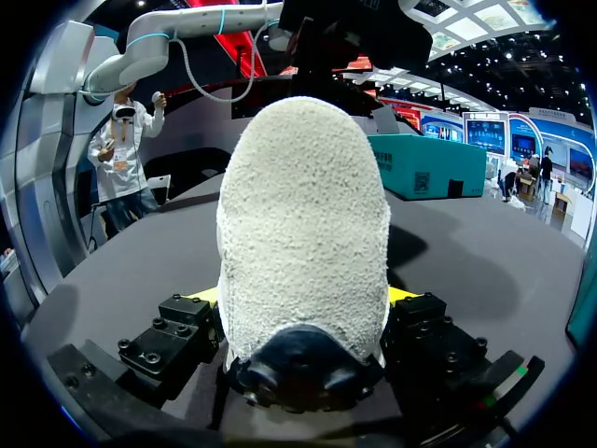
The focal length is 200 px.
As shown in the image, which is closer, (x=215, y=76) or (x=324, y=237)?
(x=324, y=237)

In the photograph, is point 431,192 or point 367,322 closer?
point 367,322

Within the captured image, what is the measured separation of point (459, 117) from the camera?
4.616 m

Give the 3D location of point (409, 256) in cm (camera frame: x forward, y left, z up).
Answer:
(19.5, -11.8, -4.6)

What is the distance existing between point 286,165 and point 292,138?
11 mm

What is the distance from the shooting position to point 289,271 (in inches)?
2.45

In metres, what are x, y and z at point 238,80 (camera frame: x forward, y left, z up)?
(2.144, 0.879, 1.821)

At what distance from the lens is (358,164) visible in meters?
0.070

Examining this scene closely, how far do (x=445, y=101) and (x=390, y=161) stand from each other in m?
7.406

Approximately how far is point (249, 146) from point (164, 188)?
88.57 inches

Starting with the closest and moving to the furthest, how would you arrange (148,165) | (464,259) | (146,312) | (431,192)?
(146,312)
(464,259)
(431,192)
(148,165)

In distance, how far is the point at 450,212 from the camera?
1.002ft

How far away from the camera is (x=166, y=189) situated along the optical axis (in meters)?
1.750

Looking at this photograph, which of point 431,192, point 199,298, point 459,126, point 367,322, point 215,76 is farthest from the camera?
point 459,126

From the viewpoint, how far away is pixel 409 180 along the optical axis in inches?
14.54

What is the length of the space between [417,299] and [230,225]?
0.283 ft

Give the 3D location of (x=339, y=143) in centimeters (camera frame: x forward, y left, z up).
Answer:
(6.8, -1.3, 2.6)

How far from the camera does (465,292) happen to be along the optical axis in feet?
0.407

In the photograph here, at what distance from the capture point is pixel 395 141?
397 millimetres

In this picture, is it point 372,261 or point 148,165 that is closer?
point 372,261

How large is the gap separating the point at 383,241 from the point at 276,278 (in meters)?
0.041

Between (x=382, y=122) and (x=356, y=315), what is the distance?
0.944 meters

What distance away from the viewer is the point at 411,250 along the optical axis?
20.4cm
